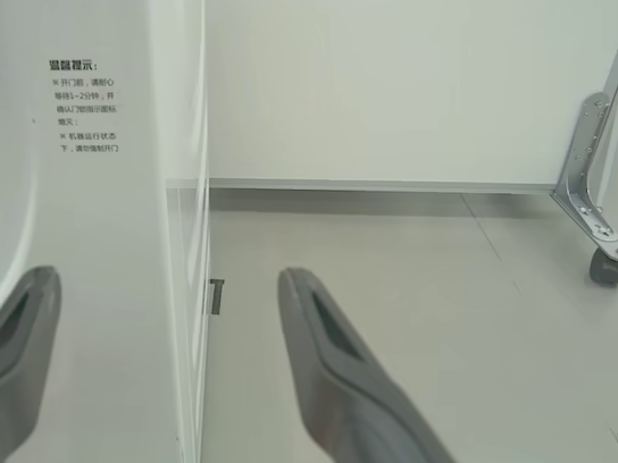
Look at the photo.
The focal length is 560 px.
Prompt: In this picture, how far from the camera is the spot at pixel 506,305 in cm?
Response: 84.9 centimetres.

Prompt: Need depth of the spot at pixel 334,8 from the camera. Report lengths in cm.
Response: 79.7 centimetres.

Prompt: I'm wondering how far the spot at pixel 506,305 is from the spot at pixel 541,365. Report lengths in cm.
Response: 10.9 centimetres.

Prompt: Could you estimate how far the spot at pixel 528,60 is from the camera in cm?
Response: 87.5 centimetres.

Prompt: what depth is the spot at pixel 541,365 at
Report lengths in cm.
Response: 75.9 centimetres.

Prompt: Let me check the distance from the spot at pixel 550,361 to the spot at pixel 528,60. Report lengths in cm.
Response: 40.6 centimetres.

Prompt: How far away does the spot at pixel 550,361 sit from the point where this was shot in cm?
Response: 76.7 centimetres.

